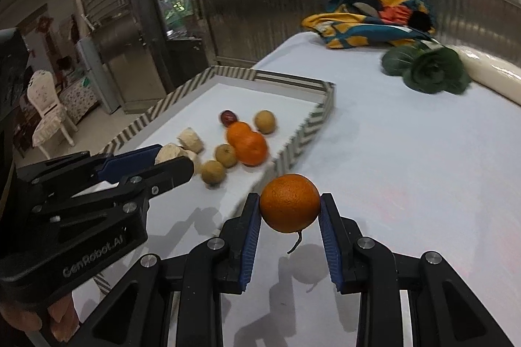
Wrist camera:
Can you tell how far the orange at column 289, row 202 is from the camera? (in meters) 0.11 meters
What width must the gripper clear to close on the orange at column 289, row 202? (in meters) 0.03 meters
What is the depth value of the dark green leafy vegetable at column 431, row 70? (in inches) 12 inches
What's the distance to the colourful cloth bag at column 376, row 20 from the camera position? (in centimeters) 41 centimeters
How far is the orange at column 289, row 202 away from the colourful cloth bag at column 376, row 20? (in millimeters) 468 millimeters
